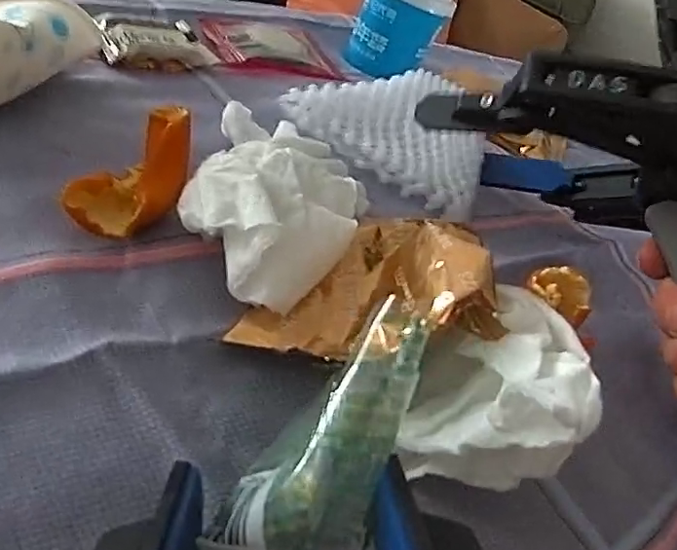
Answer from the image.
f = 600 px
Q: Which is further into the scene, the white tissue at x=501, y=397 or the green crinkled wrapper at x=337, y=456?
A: the white tissue
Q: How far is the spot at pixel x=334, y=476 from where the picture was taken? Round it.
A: about 10 cm
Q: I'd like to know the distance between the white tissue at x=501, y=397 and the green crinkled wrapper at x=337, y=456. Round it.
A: about 5 cm
